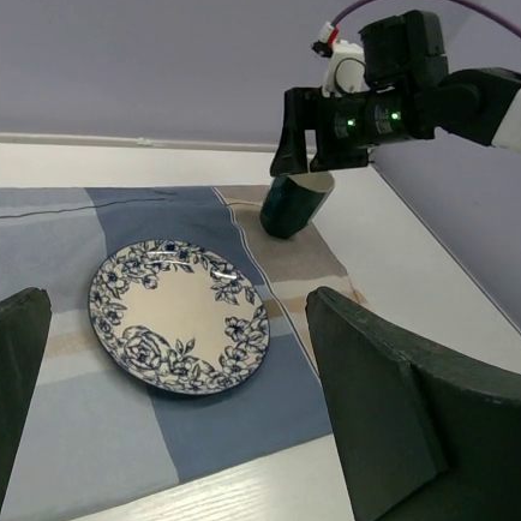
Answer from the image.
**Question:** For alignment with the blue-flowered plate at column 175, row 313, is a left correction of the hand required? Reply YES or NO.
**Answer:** YES

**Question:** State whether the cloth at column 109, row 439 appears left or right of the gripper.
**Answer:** left

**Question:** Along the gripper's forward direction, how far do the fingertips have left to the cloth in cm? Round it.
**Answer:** 5

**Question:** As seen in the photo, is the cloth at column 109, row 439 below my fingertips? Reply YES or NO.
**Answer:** YES

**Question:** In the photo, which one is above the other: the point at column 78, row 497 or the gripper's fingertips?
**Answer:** the gripper's fingertips

